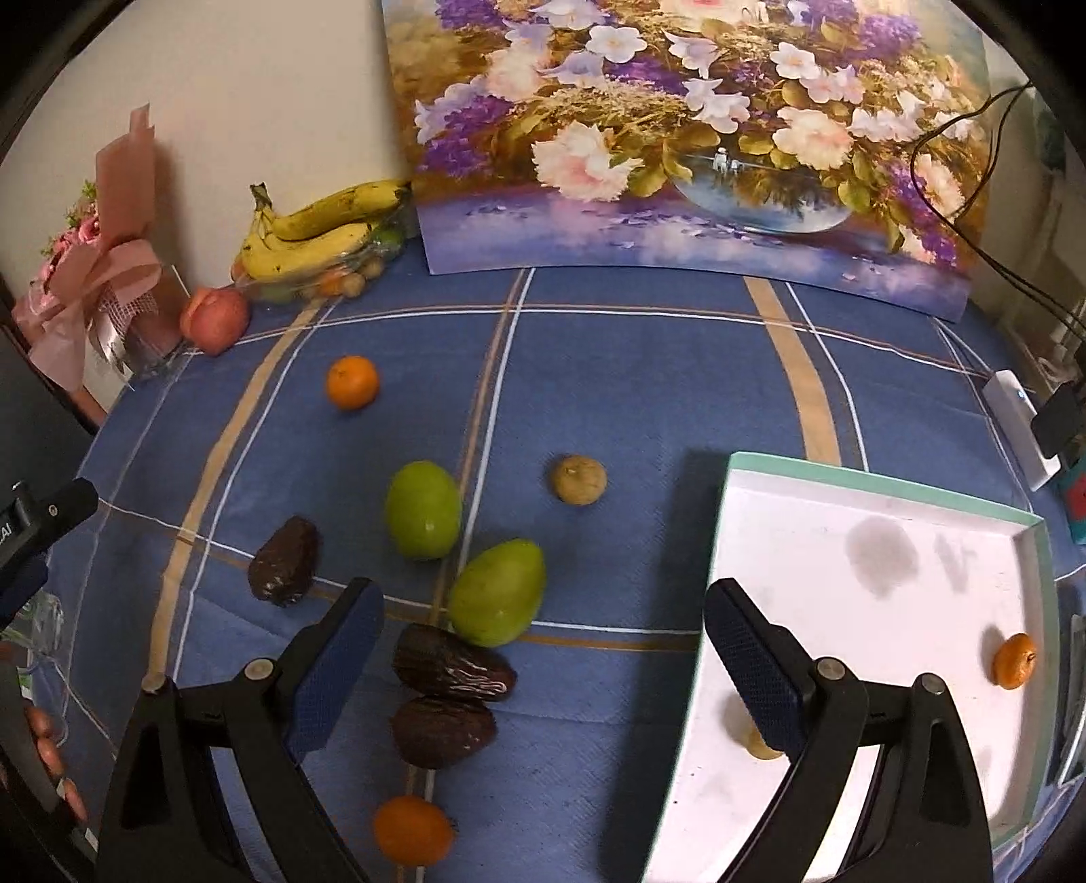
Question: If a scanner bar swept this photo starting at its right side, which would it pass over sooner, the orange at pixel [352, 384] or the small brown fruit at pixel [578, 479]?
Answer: the small brown fruit

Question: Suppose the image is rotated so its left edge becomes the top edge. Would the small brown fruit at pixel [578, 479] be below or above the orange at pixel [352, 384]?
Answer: below

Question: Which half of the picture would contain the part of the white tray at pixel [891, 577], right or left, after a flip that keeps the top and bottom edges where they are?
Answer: left

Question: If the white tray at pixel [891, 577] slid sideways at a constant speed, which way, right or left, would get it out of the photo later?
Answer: left

